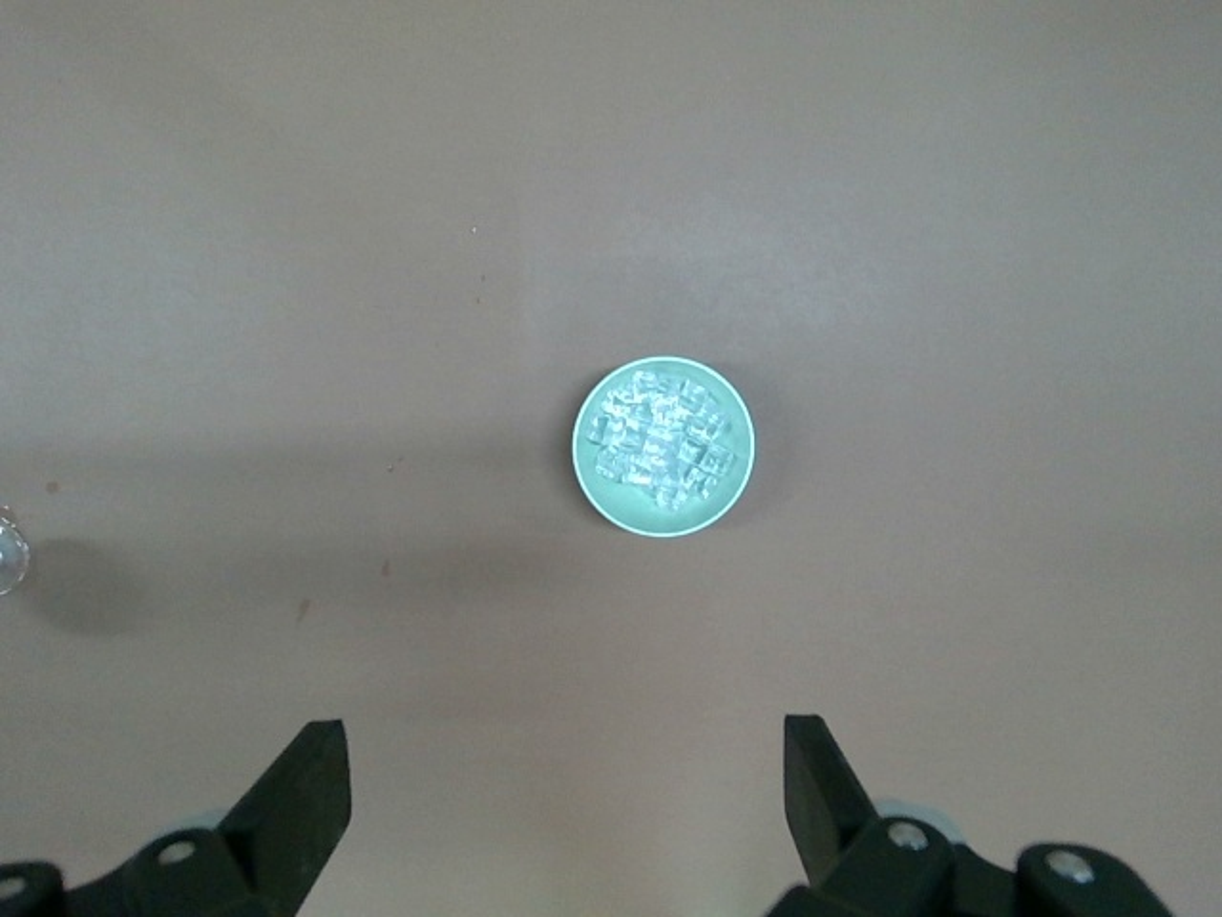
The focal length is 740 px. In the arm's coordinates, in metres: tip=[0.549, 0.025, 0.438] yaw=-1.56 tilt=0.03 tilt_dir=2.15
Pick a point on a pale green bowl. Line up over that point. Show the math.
Pale green bowl: pixel (625, 505)
Going straight down, the gripper lands at: (608, 469)
Error right in the picture ≈ 0.012 m
Error up in the picture ≈ -0.028 m
Picture right, in the arm's axes = (cos(yaw), sin(yaw)) = (cos(-1.56), sin(-1.56)) = (0.011, -1.000)
Picture up, in the arm's axes = (-sin(yaw), cos(yaw)) = (1.000, 0.011)
Move = error right * picture right + error up * picture up = 0.012 * (0.011, -1.000) + (-0.028) * (1.000, 0.011) = (-0.028, -0.012) m
New position = tip + move = (0.549, 0.025) + (-0.028, -0.012) = (0.521, 0.013) m
Length of the move = sqrt((-0.028)^2 + (-0.012)^2) = 0.030 m
Lined up before the move (within 0.02 m)? 0.030 >= 0.02, so no
